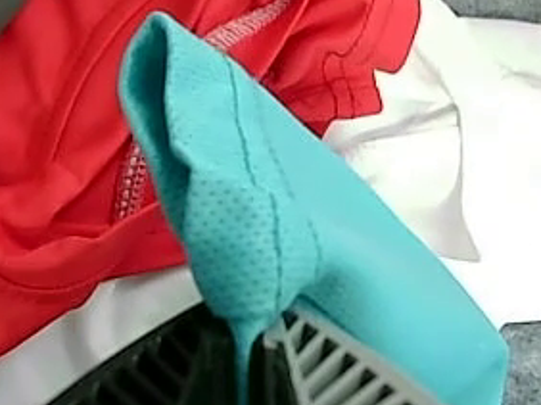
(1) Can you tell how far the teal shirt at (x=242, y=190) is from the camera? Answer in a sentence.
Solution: Its depth is about 0.123 meters.
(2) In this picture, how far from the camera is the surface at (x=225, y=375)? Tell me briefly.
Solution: Approximately 0.125 meters.
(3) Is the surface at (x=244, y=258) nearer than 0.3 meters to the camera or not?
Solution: Yes.
